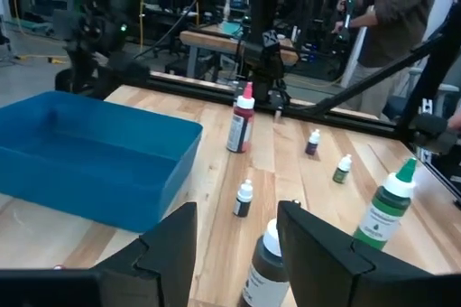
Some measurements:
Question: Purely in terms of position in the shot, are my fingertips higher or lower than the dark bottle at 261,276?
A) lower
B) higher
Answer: B

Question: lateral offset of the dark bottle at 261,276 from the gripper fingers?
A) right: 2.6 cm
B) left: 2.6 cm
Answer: A

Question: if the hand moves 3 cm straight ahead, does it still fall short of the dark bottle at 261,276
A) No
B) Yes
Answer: B

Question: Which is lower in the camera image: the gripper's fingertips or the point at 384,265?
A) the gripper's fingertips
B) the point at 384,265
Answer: B

